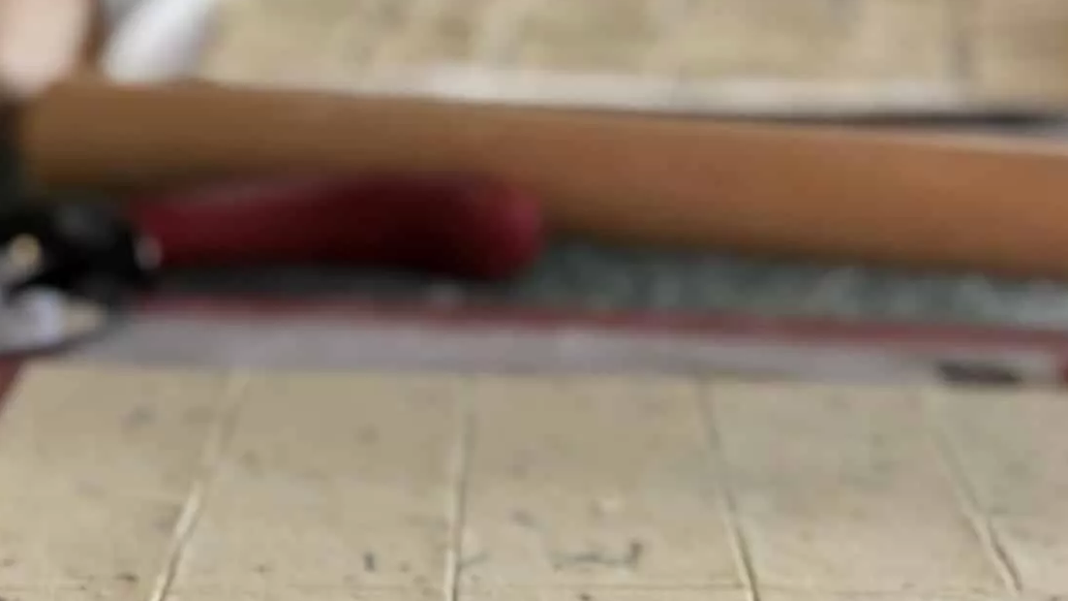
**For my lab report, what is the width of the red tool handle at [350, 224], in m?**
0.023 m

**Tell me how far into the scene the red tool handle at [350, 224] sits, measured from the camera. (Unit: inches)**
29.0 in

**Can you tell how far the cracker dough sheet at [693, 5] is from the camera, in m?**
0.892 m

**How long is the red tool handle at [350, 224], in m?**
0.114 m

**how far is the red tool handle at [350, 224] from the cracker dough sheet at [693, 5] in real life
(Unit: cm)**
20.3 cm

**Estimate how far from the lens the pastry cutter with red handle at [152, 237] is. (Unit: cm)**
72.2 cm

